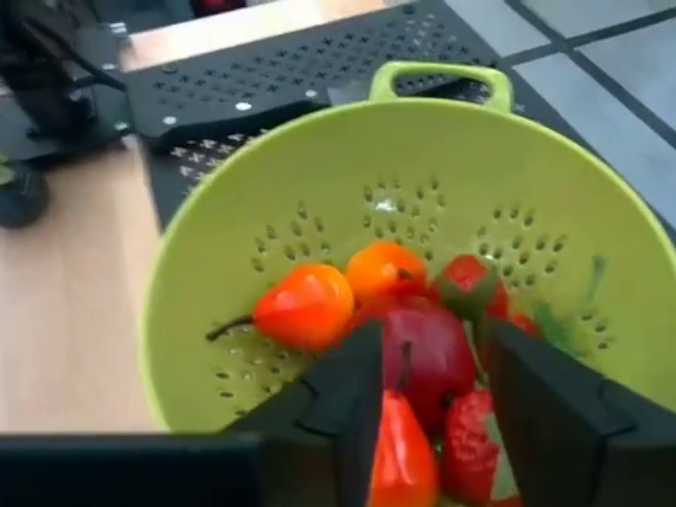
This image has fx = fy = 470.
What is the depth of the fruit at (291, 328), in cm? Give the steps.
True size ≈ 2.5 cm
Opposite edges: (265, 293), (308, 350)
Apparent size = sqrt((308 - 265)^2 + (350 - 293)^2) = 71 px
Depth = focal length * true size / apparent size = 470 * 2.5 / 71 = 16.5 cm
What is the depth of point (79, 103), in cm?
45.3
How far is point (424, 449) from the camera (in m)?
0.12
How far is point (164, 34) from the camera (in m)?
0.59
